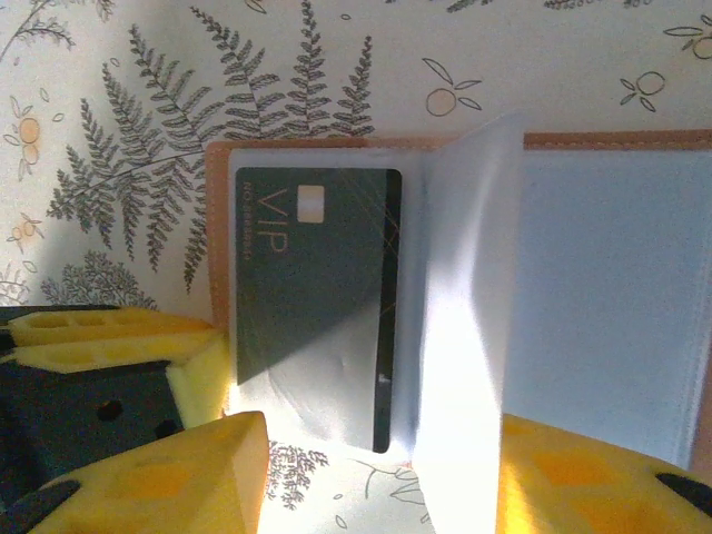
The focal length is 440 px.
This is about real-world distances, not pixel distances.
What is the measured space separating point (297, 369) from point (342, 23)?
10.9 centimetres

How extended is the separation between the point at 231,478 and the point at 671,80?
131 mm

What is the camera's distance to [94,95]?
173 millimetres

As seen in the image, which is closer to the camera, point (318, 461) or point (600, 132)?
point (600, 132)

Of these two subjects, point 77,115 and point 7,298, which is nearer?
point 77,115

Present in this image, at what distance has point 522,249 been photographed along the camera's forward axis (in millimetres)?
122

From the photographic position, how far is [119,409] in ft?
0.362

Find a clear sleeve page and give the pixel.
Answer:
(467,279)

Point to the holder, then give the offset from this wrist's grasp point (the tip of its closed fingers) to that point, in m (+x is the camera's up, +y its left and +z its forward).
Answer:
(623,140), offset (0.068, -0.066, 0.017)

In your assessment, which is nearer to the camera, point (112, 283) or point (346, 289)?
point (346, 289)

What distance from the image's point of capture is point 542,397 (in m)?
0.124

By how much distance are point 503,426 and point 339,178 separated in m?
0.078

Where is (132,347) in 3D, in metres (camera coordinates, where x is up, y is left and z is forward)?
(-0.024, 0.067, 0.128)

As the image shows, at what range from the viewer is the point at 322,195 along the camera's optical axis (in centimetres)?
12.8

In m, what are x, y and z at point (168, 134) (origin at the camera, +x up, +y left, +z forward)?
(0.050, 0.071, 0.162)

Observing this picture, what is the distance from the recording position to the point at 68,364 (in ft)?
0.368

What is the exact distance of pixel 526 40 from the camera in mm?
116

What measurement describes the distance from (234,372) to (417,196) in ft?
0.277

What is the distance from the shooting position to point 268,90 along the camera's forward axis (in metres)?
0.145
